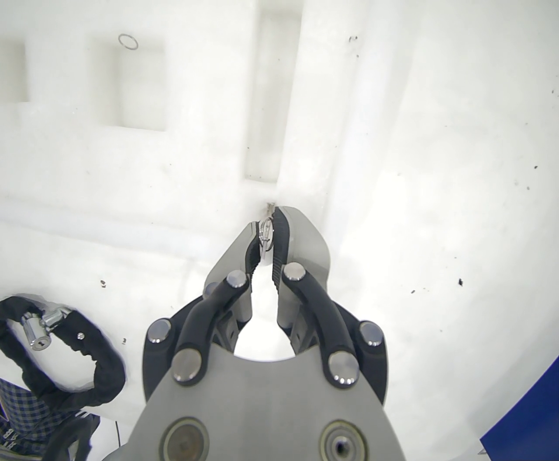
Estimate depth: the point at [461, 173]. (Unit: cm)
15 centimetres

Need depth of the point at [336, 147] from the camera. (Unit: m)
0.15 metres

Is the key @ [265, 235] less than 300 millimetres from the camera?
yes

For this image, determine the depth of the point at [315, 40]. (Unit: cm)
12 centimetres

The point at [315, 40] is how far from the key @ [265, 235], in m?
0.13 metres

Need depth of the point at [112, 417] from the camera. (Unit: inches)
12 inches

